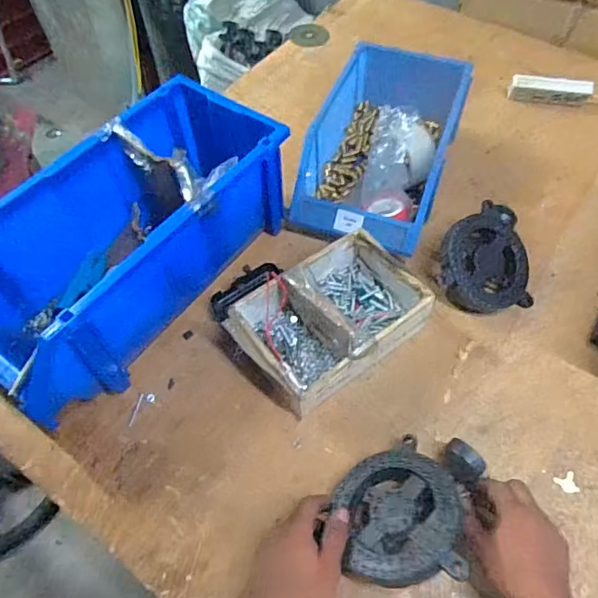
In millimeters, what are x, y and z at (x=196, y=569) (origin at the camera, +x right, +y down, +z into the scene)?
(-108, 287, 530)

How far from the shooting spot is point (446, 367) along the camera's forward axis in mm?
640

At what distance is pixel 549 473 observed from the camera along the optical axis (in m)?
0.57

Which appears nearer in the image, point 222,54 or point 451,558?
point 451,558

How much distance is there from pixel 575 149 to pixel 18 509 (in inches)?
61.73

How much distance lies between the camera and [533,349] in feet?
2.14

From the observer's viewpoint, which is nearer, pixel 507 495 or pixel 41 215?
pixel 507 495

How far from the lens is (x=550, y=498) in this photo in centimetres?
55.6

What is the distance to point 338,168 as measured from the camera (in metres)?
0.82

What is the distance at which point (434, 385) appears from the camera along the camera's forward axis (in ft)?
2.06

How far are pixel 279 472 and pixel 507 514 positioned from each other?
247mm

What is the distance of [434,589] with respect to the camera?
510 millimetres

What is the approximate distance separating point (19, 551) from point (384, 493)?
3.916ft

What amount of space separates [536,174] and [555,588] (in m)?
0.64

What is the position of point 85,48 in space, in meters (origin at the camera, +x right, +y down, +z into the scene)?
(-0.797, -0.938, 1.868)

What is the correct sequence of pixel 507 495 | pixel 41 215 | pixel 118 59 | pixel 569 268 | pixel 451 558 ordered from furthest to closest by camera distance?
pixel 118 59
pixel 569 268
pixel 41 215
pixel 507 495
pixel 451 558

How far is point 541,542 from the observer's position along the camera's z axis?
0.47 meters

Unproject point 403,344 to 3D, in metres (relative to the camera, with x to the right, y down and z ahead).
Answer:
(0.140, 0.061, 0.655)

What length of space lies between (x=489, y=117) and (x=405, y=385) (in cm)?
56.1

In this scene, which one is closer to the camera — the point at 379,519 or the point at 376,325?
the point at 379,519

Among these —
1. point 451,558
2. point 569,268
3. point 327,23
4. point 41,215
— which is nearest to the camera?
point 451,558

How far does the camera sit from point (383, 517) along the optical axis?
504 mm

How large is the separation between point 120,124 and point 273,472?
1.588ft
